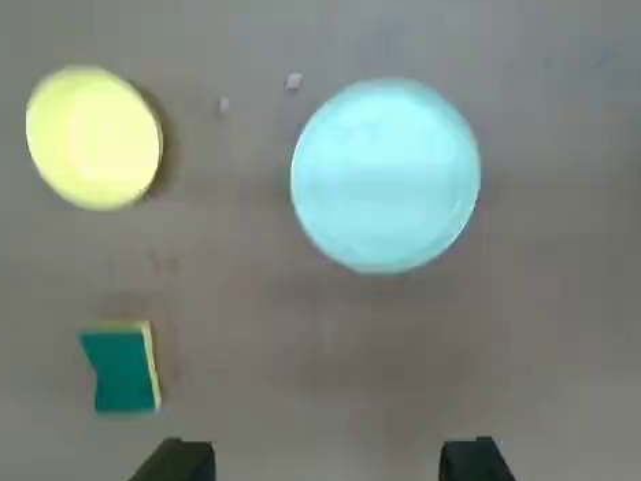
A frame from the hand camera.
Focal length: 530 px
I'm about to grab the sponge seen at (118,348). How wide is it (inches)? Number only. 2.5
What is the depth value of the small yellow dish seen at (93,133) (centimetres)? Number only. 51.1
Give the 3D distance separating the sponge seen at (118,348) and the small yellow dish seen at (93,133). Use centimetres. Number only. 22.2
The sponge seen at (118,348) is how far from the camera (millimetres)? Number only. 565
